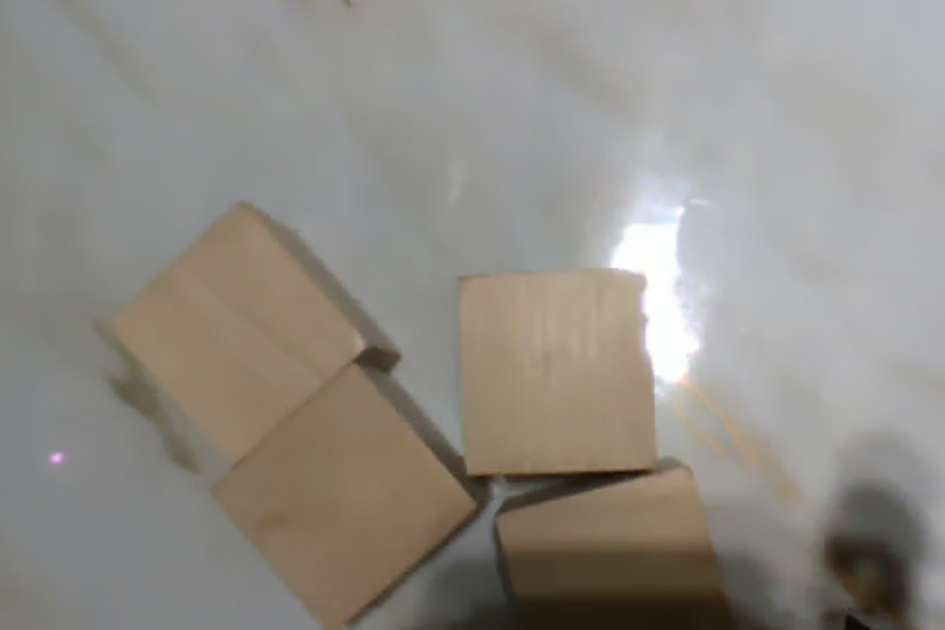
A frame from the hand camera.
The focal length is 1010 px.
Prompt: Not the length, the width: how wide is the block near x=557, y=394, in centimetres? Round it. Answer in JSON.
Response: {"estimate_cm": 5}

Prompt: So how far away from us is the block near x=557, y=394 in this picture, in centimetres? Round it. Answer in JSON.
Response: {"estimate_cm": 25}

